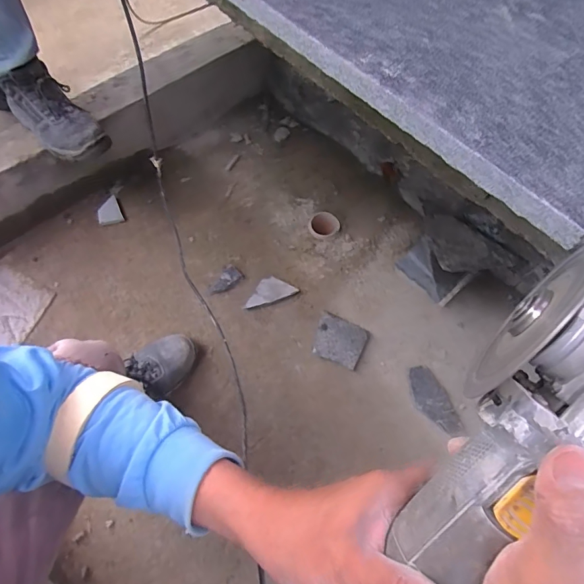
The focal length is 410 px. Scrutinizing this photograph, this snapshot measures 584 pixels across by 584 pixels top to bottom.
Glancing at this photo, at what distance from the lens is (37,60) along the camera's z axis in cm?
82.3

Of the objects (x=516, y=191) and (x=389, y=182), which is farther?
(x=389, y=182)

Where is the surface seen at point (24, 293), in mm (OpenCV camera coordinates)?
(-664, 4, 1008)

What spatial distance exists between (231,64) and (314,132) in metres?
0.29

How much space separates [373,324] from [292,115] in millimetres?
673

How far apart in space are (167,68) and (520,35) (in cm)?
104.8

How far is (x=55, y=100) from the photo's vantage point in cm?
86.7

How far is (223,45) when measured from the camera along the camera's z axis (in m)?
1.11

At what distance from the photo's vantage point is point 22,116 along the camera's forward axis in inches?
36.57

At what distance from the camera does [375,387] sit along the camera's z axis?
934 mm

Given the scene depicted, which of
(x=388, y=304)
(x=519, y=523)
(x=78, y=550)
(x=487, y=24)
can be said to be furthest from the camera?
(x=388, y=304)

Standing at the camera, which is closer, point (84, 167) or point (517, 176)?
point (517, 176)

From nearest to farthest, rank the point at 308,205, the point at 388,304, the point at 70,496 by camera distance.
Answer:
1. the point at 70,496
2. the point at 388,304
3. the point at 308,205

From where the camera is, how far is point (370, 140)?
3.617 feet

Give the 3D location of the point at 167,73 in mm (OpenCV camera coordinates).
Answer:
(-335, -589, 1092)

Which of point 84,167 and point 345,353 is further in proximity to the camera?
point 84,167

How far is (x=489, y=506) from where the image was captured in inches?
7.60

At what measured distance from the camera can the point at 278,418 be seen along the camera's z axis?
0.90 meters

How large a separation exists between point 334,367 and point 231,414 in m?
0.25

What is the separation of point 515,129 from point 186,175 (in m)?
1.05

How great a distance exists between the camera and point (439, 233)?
1070 mm

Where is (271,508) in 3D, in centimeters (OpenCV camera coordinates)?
(-1.3, 13.3, 25.0)

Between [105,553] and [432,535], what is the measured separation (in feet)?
2.64
